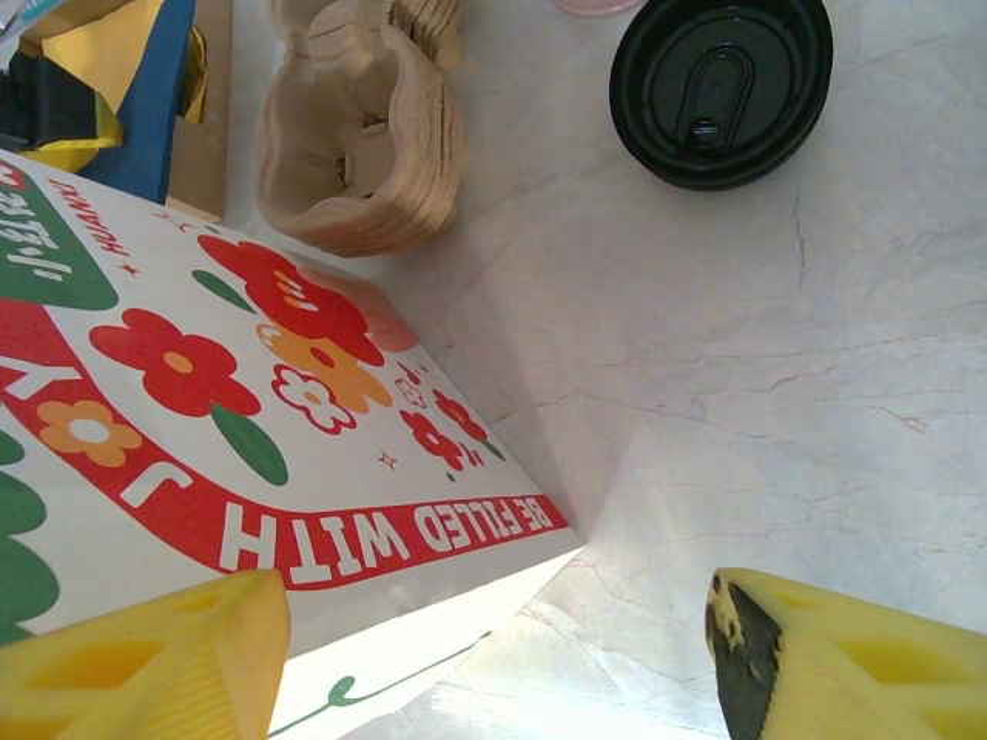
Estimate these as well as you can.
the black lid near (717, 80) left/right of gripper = right
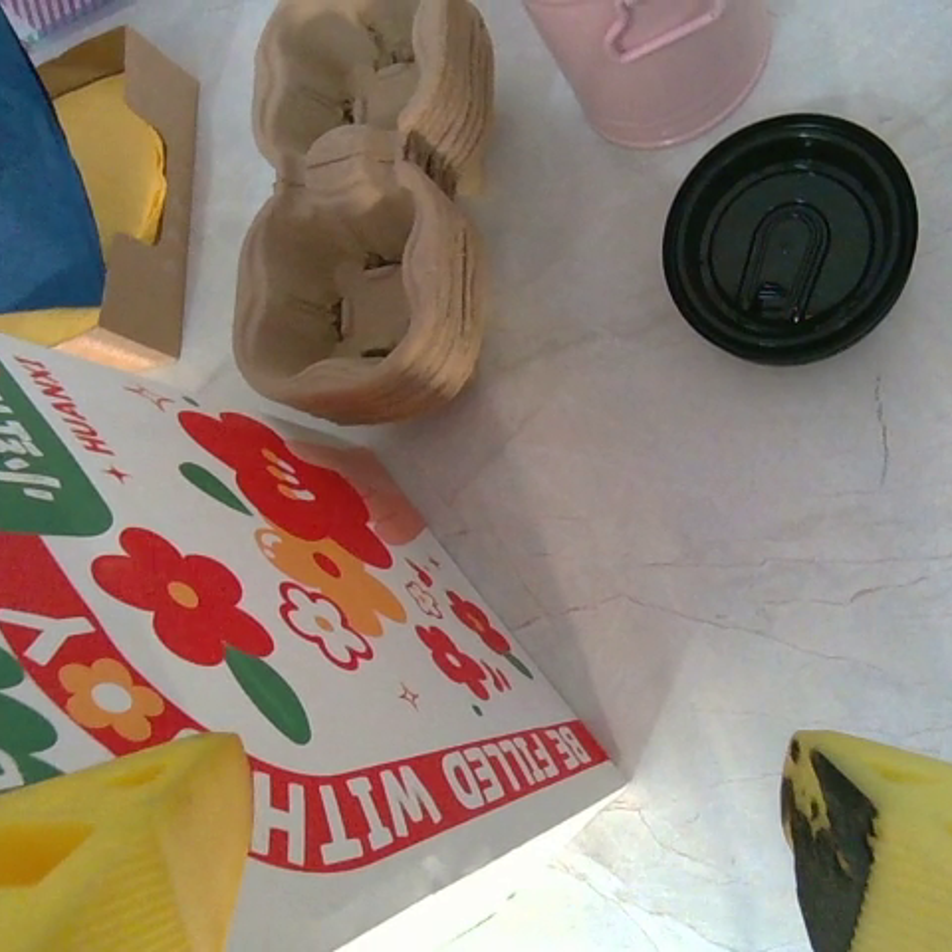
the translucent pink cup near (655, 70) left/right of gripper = right
